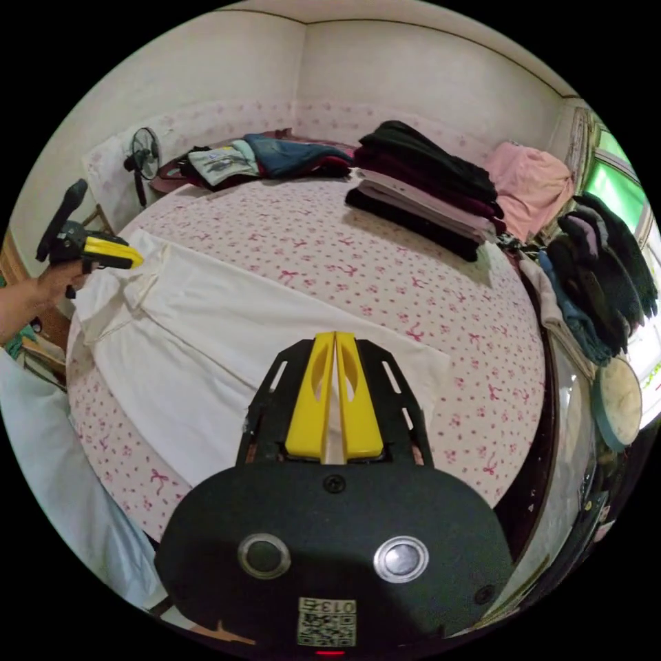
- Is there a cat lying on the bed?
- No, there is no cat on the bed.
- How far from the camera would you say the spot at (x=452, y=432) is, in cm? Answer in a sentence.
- Its depth is about 17.3 centimeters.
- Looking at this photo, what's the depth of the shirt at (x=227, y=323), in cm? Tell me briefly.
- About 20.5 centimeters.
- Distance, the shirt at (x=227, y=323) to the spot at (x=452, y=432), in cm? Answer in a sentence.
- It's about 28.2 centimeters.
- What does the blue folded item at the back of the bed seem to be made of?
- It seems to be made of denim.
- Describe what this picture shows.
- A fisheye view shows two grippers with yellow jaws at a bed with a pink-patterned cover, where a white garment is laid out and piles of clothes sit around the edges.
